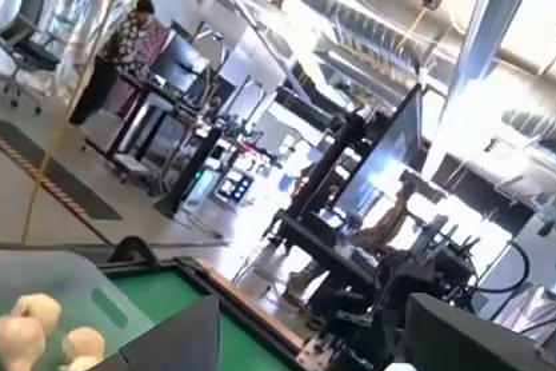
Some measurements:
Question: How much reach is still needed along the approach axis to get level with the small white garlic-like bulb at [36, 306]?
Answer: 27 cm.

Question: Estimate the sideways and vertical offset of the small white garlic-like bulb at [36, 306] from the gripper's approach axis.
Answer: Left 24 cm and down 14 cm.

